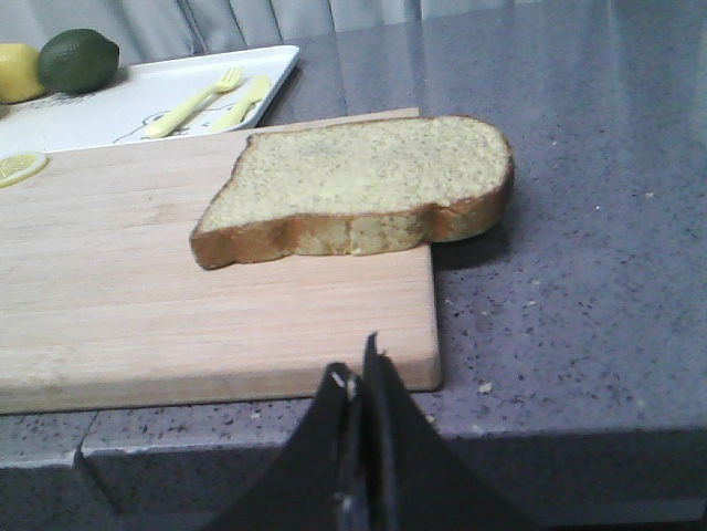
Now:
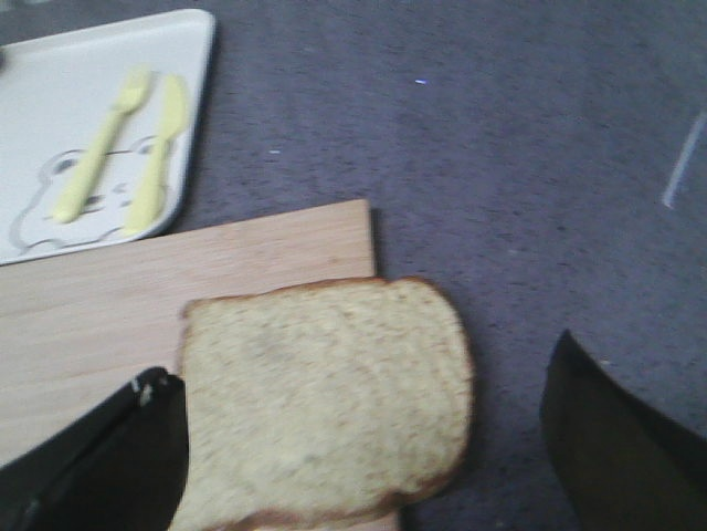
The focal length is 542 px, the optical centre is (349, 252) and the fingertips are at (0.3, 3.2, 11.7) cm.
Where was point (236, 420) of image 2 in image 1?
[286, 178]
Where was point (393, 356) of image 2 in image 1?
[434, 148]
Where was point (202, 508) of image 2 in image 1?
[246, 214]
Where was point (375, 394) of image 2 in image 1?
[416, 163]
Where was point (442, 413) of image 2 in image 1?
[479, 170]
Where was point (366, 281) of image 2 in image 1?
[413, 118]
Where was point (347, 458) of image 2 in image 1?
[385, 190]
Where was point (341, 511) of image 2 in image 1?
[376, 212]
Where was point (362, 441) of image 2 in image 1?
[401, 182]
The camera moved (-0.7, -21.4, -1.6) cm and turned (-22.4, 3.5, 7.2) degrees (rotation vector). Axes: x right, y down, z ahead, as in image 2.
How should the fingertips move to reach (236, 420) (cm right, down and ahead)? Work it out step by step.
In image 1: (286, 178)
Lens distortion: small
Corrected for the turn = (286, 178) rotated by (22.4, -3.5, -7.2) degrees = (215, -52)
Shift in y = -52 - 420 = -472 px
Pixels from centre = -52 - 252 = -304 px
Depth = (focal length · move down - pixels from centre · move ahead) / shift = (542 · (-21.4) - (-304) · (-1.6)) / (-472) = (-11598.8 - 486.4) / (-472) = -12085.2 / (-472) = 25.6 cm
Right of the camera = (x - centre x) · depth / focal length = (236 - 349) · 25.6 / 542 = -5.3 cm
Down from the camera = (y - centre y) · depth / focal length = (420 - 252) · 25.6 / 542 = 7.9 cm
Offset = (right, down, depth) - fingertips = (-5.3, 7.9, 25.6) - (0.3, 3.2, 11.7) = (-5.6, 4.7, 13.9) cm
Between the fingers? no
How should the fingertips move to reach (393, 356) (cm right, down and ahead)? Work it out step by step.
In image 1: (434, 148)
Lens distortion: small
Corrected for the turn = (434, 148) rotated by (22.4, -3.5, -7.2) degrees = (381, -111)
Shift in y = -111 - 356 = -467 px
Pixels from centre = -111 - 252 = -363 px
Depth = (focal length · move down - pixels from centre · move ahead) / shift = (542 · (-21.4) - (-363) · (-1.6)) / (-467) = (-11598.8 - 580.8) / (-467) = -12179.6 / (-467) = 26.1 cm
Right of the camera = (x - centre x) · depth / focal length = (393 - 349) · 26.1 / 542 = 2.1 cm
Down from the camera = (y - centre y) · depth / focal length = (356 - 252) · 26.1 / 542 = 5.0 cm
Offset = (right, down, depth) - fingertips = (2.1, 5.0, 26.1) - (0.3, 3.2, 11.7) = (1.8, 1.8, 14.4) cm
Between the fingers? no
